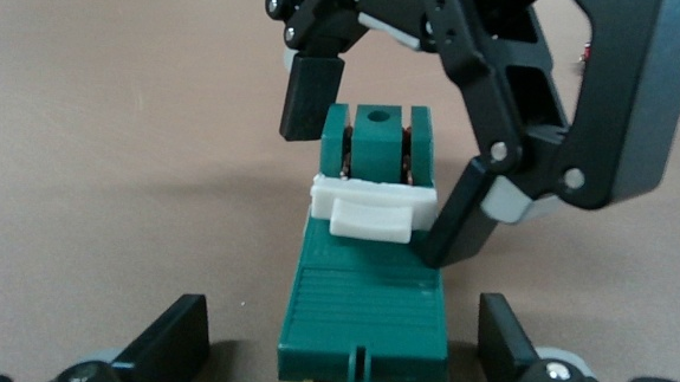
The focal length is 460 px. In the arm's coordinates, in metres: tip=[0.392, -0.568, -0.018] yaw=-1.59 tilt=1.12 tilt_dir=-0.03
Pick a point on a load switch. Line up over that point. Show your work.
Load switch: at (367, 302)
Spot straight below the gripper: (343, 320)
Error right in the image ≈ 0.008 m
Error up in the image ≈ -0.023 m, ignoring height (the point only appears above the landing spot because of the viewpoint)
Image right, in the arm's axes = (cos(yaw), sin(yaw)) = (cos(-1.59), sin(-1.59)) = (-0.019, -1.000)
Image up, in the arm's axes = (-sin(yaw), cos(yaw)) = (1.000, -0.019)
Move = error right · image right + error up · image up = 0.008 · (-0.019, -1.000) + (-0.023) · (1.000, -0.019) = (-0.023, -0.008) m
New position = tip + move = (0.392, -0.568) + (-0.023, -0.008) = (0.369, -0.576) m
Distance to move = √((-0.023)² + (-0.008)²) = 0.024 m
Lined up already (within 0.02 m)? 0.024 ≥ 0.02, so no
